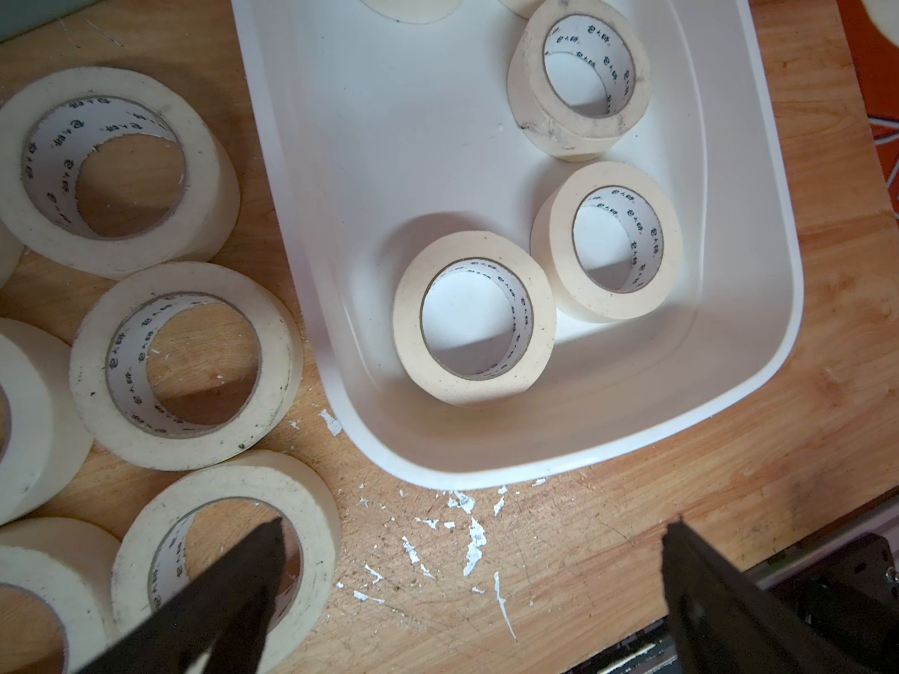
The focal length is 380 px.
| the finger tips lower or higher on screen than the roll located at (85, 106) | lower |
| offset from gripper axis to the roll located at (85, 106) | 22.5 centimetres left / 9.6 centimetres up |
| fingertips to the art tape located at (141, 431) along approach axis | 10.4 centimetres |
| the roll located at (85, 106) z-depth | 22.2 centimetres |
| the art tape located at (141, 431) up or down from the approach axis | down |
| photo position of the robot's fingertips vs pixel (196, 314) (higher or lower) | lower |
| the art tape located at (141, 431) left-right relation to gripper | left |
